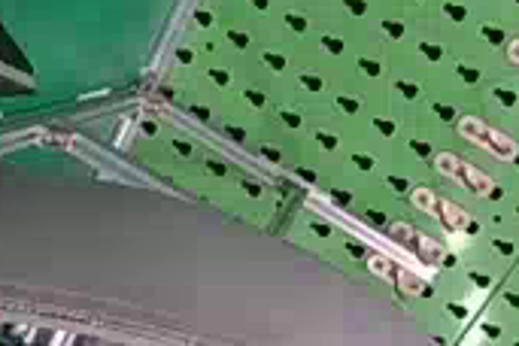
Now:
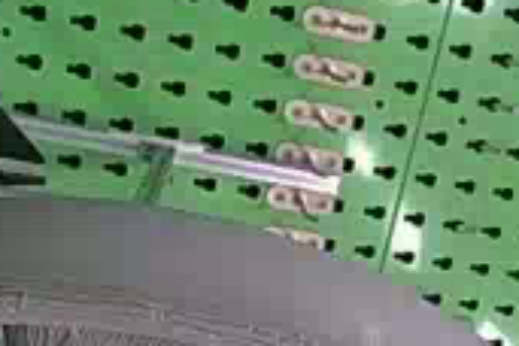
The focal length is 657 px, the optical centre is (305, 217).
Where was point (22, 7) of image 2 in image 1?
[230, 31]
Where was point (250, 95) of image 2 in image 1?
[388, 170]
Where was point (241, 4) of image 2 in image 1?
[410, 92]
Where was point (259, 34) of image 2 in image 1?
[415, 122]
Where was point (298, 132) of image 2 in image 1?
[417, 216]
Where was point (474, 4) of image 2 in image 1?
out of view
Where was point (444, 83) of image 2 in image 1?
out of view
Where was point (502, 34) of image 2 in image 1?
out of view
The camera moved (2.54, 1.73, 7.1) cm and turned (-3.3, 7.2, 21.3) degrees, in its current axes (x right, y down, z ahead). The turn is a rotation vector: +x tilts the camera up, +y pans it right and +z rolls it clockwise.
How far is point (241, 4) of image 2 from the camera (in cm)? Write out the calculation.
Match in image 1: (410, 92)
Lens distortion: small
With the camera's turn undone = (410, 92) rotated by (3.3, -7.2, -21.3) degrees = (270, 39)
Disparity in y = 39 - 4 = 35 px
Pixels from centre = 39 - 217 = -178 px
Depth = (focal length · move down - pixels from centre · move ahead) / disparity = (657 · 1.73 - (-178) · 7.1) / 35 = (1136.61 - (-1263.8)) / 35 = 2400.41 / 35 = 68.6 cm
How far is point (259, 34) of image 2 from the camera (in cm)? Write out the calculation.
Match in image 1: (415, 122)
Lens distortion: small
With the camera's turn undone = (415, 122) rotated by (3.3, -7.2, -21.3) degrees = (285, 66)
Disparity in y = 66 - 34 = 32 px
Pixels from centre = 66 - 217 = -151 px
Depth = (focal length · move down - pixels from centre · move ahead) / disparity = (657 · 1.73 - (-151) · 7.1) / 32 = (1136.61 - (-1072.1)) / 32 = 2208.71 / 32 = 69.0 cm
